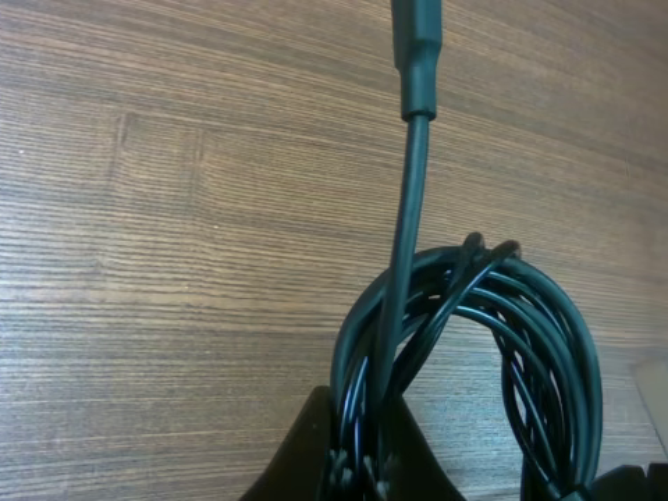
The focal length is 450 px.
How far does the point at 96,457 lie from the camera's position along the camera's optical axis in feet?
0.614

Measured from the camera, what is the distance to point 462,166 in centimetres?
29.4

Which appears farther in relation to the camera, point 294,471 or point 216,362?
point 216,362

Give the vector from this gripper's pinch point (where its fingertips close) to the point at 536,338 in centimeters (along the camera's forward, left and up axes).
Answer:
(1.9, -4.8, 1.1)

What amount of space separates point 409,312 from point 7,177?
19.2 centimetres

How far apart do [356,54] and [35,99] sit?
17.7 centimetres

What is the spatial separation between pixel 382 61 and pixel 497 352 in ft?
0.649

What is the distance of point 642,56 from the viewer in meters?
0.406

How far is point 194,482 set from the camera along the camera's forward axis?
19.7 cm

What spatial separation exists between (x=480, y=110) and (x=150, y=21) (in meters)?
0.213

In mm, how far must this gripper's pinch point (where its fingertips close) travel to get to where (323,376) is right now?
136

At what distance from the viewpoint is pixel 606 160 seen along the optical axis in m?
0.348

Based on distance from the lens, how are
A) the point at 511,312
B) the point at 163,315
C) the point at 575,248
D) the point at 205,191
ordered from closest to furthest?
the point at 511,312 → the point at 163,315 → the point at 205,191 → the point at 575,248

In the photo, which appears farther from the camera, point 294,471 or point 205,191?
point 205,191

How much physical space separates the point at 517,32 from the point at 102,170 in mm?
315

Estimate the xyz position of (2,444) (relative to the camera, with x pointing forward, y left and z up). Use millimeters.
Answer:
(178, 127, -75)

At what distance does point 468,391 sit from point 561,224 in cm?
14.4

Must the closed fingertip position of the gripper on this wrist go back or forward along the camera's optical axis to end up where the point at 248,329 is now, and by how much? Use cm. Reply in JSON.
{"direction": "forward", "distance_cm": 12.6}

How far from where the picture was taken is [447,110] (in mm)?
301

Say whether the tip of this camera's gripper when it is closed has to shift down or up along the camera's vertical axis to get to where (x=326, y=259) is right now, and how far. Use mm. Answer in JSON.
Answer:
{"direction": "up", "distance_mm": 29}

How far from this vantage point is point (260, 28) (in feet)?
0.871

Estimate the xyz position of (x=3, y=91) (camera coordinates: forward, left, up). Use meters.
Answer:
(0.210, 0.148, 0.072)

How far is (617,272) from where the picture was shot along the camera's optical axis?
1.057 ft

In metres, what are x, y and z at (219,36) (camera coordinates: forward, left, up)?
(0.255, 0.064, 0.119)

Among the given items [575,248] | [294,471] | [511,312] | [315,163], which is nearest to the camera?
[294,471]

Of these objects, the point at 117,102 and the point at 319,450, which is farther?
the point at 117,102

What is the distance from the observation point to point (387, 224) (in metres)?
0.262
